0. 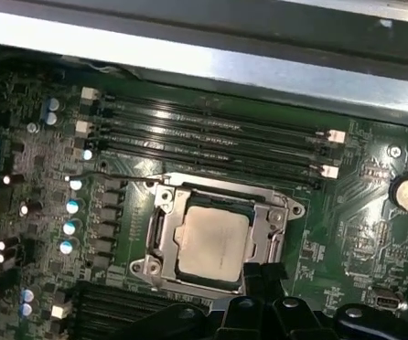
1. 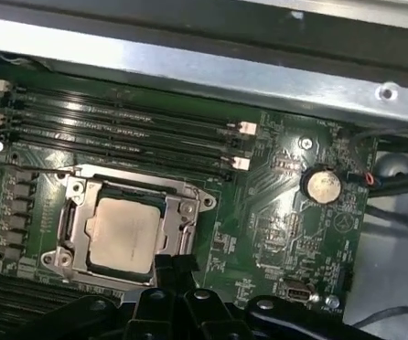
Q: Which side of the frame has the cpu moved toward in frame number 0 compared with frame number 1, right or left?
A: right
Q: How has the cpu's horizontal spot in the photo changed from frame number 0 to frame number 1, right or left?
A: left
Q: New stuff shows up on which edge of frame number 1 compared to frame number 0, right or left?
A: right
